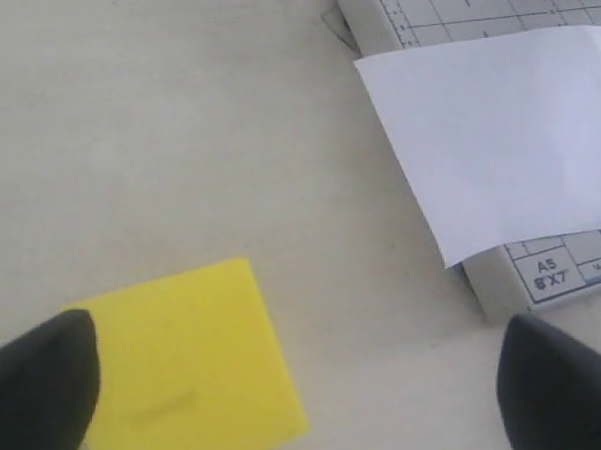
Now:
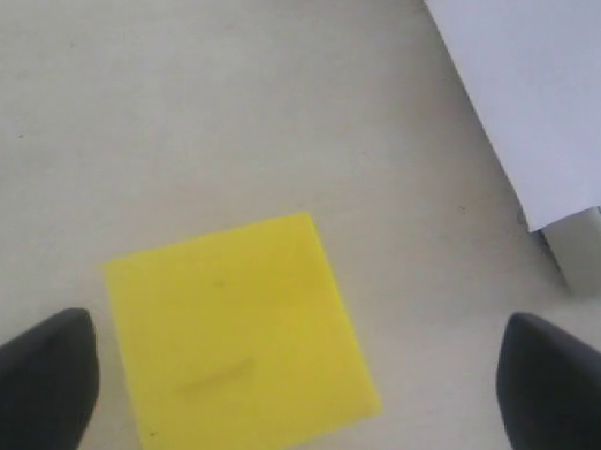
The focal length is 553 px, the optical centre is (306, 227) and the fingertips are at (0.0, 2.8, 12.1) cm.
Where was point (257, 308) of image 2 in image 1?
[199, 346]
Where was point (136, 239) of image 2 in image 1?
[90, 284]
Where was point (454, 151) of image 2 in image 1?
[382, 194]
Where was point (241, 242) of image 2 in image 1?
[183, 287]
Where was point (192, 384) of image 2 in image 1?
[141, 415]
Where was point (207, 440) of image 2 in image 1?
out of view
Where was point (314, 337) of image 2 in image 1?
[248, 369]
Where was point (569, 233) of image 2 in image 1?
[481, 267]
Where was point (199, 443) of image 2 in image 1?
out of view
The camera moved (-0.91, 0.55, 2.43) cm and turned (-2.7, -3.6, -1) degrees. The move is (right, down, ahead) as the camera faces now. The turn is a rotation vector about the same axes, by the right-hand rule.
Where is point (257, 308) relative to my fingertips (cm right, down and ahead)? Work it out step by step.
Same point in image 1: (199, 346)
Lens distortion: small
Corrected for the turn = (199, 346) rotated by (2.7, 3.6, 1) degrees = (234, 316)
Parallax in x = 234 − 257 = -23 px
Pixels from centre = 234 − 306 = -72 px
Depth = (focal length × move right − pixels from centre × move ahead) ÷ parallax = (553 × (-0.91) − (-72) × 2.43) ÷ (-23) = (-503.23 − (-174.96)) ÷ (-23) = -328.27 ÷ (-23) = 14.3 cm
Right of the camera = (x − centre x) × depth ÷ focal length = (257 − 306) × 14.3 ÷ 553 = -1.3 cm
Down from the camera = (y − centre y) × depth ÷ focal length = (308 − 227) × 14.3 ÷ 553 = 2.1 cm
From the fingertips = (right, down, depth) − fingertips = (-1.3, 2.1, 14.3) − (0.0, 2.8, 12.1) = (-1.3, -0.7, 2.2) cm
Would closing now pinch that exact spot? no
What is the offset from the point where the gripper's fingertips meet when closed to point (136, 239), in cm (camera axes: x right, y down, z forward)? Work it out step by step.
Same point in image 1: (90, 284)
Lens distortion: small, but the point shifts too little to triangulate reliably
Depth ≈ 21.2 cm
Right of the camera = (x − centre x) × depth ÷ focal length = (136 − 306) × 21.2 ÷ 553 = -6.5 cm
Down from the camera = (y − centre y) × depth ÷ focal length = (239 − 227) × 21.2 ÷ 553 = 0.5 cm
From the fingertips = (right, down, depth) − fingertips = (-6.5, 0.5, 21.2) − (0.0, 2.8, 12.1) = (-6.5, -2.3, 9.1) cm
Would closing now pinch that exact spot? no
